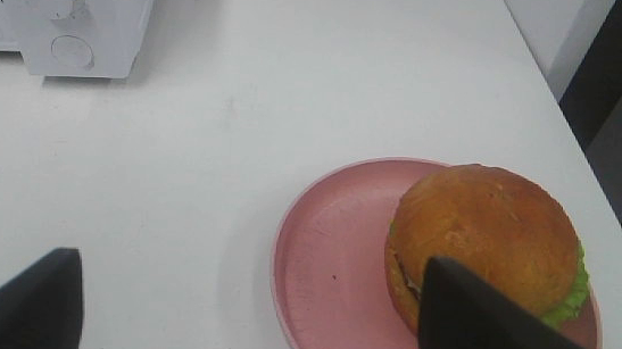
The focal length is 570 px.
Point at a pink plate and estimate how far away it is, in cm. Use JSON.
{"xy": [350, 340], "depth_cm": 35.9}
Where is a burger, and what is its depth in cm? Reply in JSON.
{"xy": [481, 216], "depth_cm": 31.0}
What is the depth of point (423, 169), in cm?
43.3
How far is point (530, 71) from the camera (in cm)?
55.7
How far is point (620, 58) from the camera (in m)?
0.526
